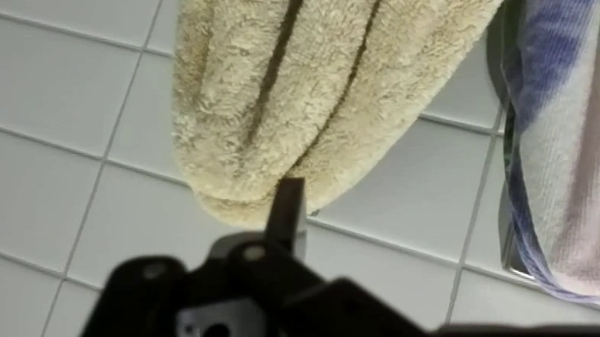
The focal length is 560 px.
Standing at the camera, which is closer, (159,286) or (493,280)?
(159,286)

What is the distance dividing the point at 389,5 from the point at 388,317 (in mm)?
145

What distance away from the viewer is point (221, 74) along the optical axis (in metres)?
0.227

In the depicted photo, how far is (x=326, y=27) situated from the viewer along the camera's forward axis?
0.689 feet

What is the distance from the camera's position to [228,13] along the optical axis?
22.1 cm

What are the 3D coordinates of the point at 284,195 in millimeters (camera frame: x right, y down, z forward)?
(-4, 7, 143)

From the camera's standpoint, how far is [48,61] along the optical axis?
15.01 inches

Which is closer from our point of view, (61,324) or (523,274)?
(523,274)

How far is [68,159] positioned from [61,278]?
73 mm

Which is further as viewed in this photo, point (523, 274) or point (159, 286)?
point (523, 274)

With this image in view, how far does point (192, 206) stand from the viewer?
34.3cm

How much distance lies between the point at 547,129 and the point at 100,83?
0.276m

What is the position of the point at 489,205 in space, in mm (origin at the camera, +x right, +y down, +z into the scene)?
(102, 20, 296)

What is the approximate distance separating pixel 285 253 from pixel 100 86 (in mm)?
288

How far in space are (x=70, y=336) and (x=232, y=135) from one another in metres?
0.198

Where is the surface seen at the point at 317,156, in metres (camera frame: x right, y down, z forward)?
(0.008, -0.005, 0.231)

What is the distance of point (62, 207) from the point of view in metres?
0.366

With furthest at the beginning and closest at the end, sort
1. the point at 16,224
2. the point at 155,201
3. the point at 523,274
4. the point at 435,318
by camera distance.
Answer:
1. the point at 16,224
2. the point at 155,201
3. the point at 435,318
4. the point at 523,274

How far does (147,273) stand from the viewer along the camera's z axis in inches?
4.25

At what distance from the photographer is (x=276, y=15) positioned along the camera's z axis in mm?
223

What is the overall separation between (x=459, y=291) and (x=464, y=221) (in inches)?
1.46

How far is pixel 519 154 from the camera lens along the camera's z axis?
23.7 cm

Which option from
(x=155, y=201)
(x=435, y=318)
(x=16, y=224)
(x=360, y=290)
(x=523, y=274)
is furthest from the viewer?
(x=16, y=224)
